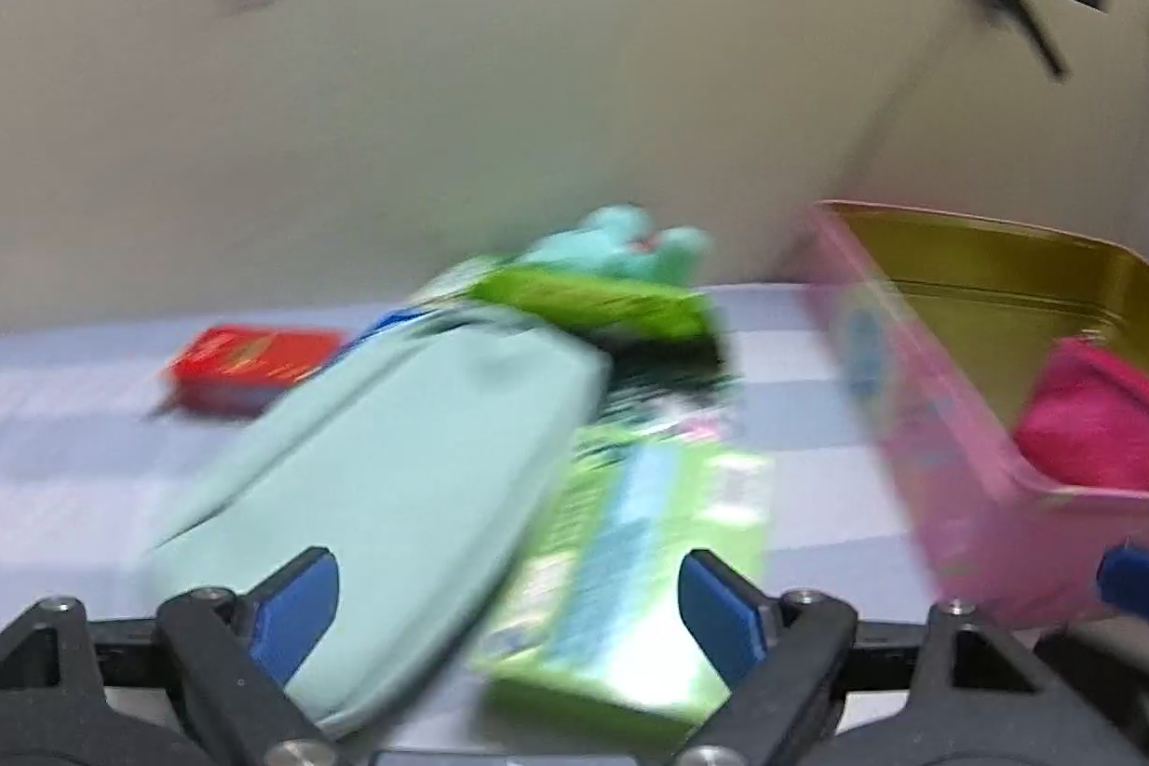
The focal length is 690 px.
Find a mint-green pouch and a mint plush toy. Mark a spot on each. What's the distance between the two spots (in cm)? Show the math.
Mint-green pouch: pixel (416, 457), depth ~ 26.5 cm
Mint plush toy: pixel (617, 243), depth ~ 38.1 cm
Difference in the image plane ~ 14.7 cm
Depth difference = 38.1 - 26.5 = 11.6 cm
Total distance = sqrt(difference in the image plane**2 + depth difference**2) = sqrt(14.7**2 + 11.6**2) = 18.7 cm
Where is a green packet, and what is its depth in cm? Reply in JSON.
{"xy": [581, 638], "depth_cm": 19.2}
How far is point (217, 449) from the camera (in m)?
0.313
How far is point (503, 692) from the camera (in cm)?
19.6
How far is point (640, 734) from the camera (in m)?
0.181
